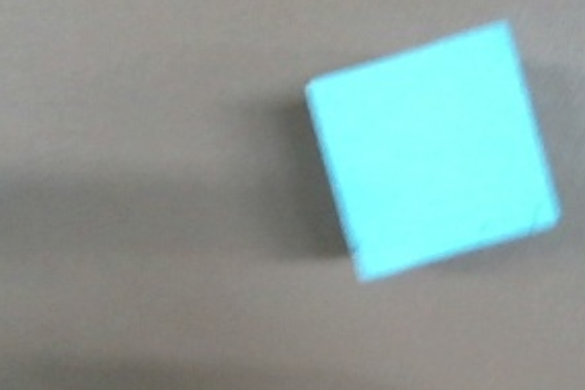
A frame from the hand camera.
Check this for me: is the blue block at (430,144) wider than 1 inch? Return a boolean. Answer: True
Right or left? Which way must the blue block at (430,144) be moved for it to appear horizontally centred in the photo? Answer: Left.
